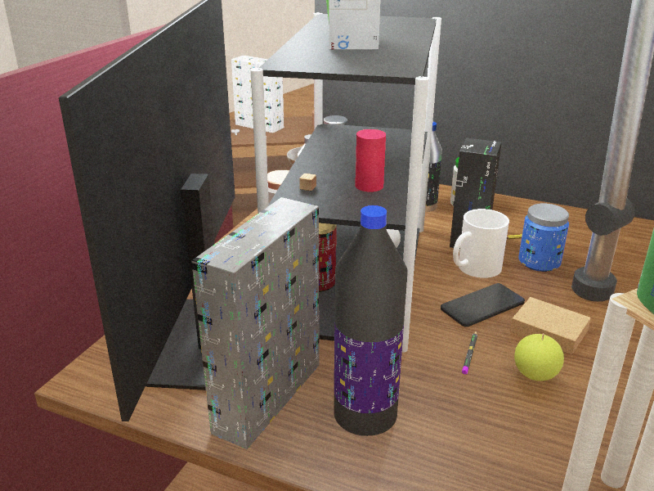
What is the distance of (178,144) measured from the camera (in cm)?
89.0

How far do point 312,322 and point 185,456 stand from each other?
0.247 m

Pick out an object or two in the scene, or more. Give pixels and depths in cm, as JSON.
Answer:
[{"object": "phone", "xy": [481, 304], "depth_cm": 114.6}]

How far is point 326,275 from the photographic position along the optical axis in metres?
1.162

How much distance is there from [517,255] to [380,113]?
0.533 m

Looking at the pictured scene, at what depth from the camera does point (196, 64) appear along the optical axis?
96.1 cm

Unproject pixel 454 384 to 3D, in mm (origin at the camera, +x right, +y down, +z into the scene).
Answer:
(188, 203, 980)

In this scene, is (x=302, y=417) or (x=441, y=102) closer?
(x=302, y=417)

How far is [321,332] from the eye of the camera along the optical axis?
1.075 metres

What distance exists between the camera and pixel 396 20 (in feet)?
3.869

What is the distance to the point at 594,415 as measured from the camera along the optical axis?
713 millimetres

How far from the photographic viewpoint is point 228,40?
4638 mm

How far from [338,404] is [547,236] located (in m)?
0.554

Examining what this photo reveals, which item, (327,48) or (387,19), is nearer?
(327,48)

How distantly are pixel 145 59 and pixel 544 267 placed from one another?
0.825 metres

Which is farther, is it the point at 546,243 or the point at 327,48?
the point at 546,243

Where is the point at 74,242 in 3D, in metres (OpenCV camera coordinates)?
(-0.511, -0.006, 1.354)

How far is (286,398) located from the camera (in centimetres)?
93.8
